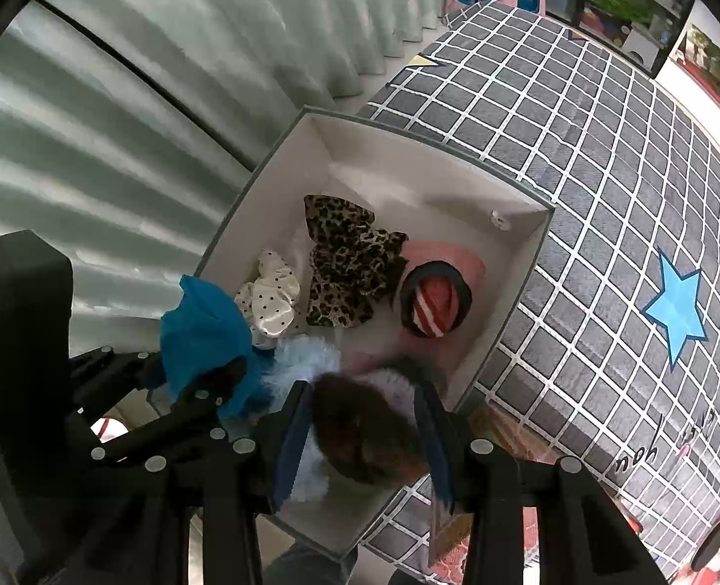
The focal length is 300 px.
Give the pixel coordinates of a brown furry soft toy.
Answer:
(365, 437)

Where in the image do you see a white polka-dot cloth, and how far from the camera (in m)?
(269, 294), 0.235 m

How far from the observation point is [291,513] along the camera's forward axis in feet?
0.57

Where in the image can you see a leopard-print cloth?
[345,264]

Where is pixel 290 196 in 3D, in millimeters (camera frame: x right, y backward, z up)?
(-63, -260, 87)

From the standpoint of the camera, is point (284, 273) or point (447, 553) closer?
point (447, 553)

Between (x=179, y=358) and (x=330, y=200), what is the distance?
173 mm

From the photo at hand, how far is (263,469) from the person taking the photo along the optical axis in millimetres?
69

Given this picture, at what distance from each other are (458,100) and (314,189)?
0.641 ft

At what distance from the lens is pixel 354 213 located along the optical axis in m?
0.25

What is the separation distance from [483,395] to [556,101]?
349 millimetres

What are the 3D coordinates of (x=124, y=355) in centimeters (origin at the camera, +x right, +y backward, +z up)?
(-14.0, -13.7, -3.5)

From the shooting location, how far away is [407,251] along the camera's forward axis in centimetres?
23.1

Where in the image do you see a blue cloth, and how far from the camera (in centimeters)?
[202,338], 13.7 centimeters

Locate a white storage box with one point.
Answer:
(522, 264)

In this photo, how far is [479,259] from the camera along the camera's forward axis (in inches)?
9.05

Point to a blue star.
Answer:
[677, 309]

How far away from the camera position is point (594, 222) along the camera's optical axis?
0.23 m

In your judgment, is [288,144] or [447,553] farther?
[288,144]

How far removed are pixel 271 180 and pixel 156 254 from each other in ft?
2.33

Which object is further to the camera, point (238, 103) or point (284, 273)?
point (238, 103)

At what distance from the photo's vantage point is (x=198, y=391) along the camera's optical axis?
12.9 cm

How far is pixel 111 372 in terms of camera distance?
0.385ft
